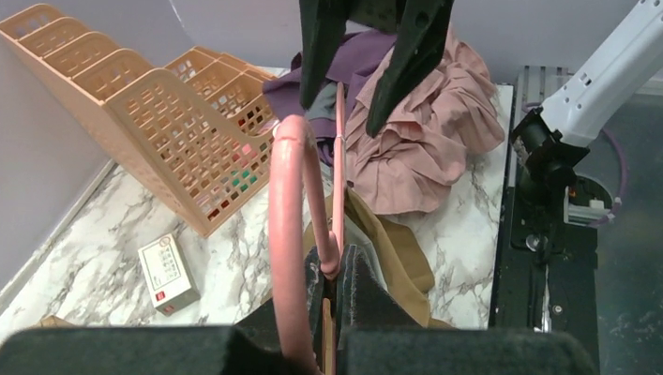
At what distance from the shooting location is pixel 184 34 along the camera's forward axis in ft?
3.223

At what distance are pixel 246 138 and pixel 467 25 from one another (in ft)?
1.518

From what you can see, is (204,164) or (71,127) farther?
(71,127)

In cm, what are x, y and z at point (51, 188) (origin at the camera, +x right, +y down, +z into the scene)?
(-48.6, 0.3, 73.4)

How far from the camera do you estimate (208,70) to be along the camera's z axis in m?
0.815

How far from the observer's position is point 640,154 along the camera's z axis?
0.613 m

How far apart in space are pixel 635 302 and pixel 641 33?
32.1 cm

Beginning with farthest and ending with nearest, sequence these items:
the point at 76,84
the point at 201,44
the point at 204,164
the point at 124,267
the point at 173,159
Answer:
the point at 201,44 > the point at 124,267 > the point at 204,164 > the point at 173,159 > the point at 76,84

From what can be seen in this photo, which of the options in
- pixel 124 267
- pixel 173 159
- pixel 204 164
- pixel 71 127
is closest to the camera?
pixel 173 159

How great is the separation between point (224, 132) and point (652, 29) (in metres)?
0.523

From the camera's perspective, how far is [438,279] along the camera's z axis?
0.550 meters

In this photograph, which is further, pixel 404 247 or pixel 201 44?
pixel 201 44

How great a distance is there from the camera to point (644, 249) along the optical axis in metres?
0.517

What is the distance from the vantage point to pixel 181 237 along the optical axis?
675 millimetres

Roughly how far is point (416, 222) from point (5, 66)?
66.1 cm

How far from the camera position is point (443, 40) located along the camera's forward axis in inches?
10.24

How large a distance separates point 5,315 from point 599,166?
3.129 feet

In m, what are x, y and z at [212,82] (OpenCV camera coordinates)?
(-0.236, -0.208, 0.835)

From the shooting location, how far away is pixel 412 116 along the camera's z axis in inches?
21.34

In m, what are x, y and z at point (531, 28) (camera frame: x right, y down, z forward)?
(0.362, -0.288, 0.718)

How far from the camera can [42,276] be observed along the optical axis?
2.225ft

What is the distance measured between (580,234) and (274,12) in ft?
2.340
